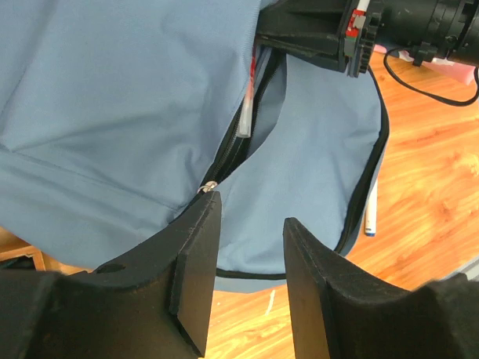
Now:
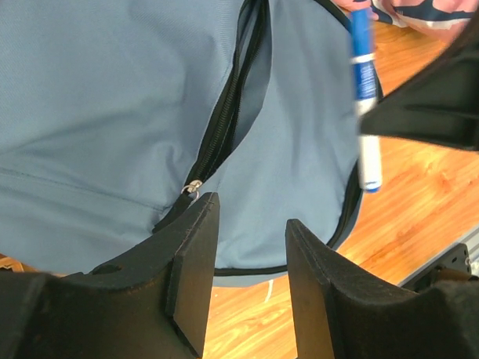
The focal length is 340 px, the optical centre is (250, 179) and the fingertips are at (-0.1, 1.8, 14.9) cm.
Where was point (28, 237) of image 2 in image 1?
[53, 226]
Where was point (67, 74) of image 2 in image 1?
[104, 78]
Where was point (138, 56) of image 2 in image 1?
[167, 65]
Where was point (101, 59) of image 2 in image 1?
[134, 66]
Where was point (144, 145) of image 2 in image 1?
[166, 146]
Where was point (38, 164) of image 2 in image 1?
[69, 158]
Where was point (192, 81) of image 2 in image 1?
[213, 91]
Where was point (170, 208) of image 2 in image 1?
[185, 207]
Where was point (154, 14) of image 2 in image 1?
[184, 30]
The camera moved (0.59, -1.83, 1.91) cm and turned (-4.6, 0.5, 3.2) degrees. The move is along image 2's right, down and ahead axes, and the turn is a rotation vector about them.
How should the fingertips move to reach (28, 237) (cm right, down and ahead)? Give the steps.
Same point in image 1: (53, 226)
Lens distortion: small
Corrected for the turn = (53, 226) rotated by (4.6, -0.5, -3.2) degrees = (53, 210)
Parallax in y = 210 - 237 = -27 px
Pixels from centre = 210 - 179 = 31 px
Depth = (focal length * move down - pixels from centre * move ahead) / parallax = (340 * (-1.83) - 31 * 1.91) / (-27) = (-622.2 - 59.21) / (-27) = -681.41 / (-27) = 25.2 cm
Right of the camera ≈ -16.7 cm
Down from the camera ≈ 4.4 cm
Offset = (right, down, depth) - fingertips = (-16.7, 4.4, 25.2) - (-0.1, 1.8, 14.9) = (-16.6, 2.6, 10.3) cm
Would the fingertips close on that exact spot? no
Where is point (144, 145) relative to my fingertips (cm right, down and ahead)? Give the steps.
Same point in image 1: (166, 146)
Lens distortion: small
Corrected for the turn = (166, 146) rotated by (4.6, -0.5, -3.2) degrees = (159, 123)
Parallax in y = 123 - 145 = -22 px
Pixels from centre = 123 - 179 = -56 px
Depth = (focal length * move down - pixels from centre * move ahead) / parallax = (340 * (-1.83) - (-56) * 1.91) / (-22) = (-622.2 - (-106.96)) / (-22) = -515.24 / (-22) = 23.4 cm
Right of the camera = (x - centre x) * depth / focal length = (144 - 250) * 23.4 / 340 = -7.3 cm
Down from the camera = (y - centre y) * depth / focal length = (145 - 179) * 23.4 / 340 = -2.3 cm
Offset = (right, down, depth) - fingertips = (-7.3, -2.3, 23.4) - (-0.1, 1.8, 14.9) = (-7.2, -4.1, 8.5) cm
Would the fingertips close on that exact spot? no
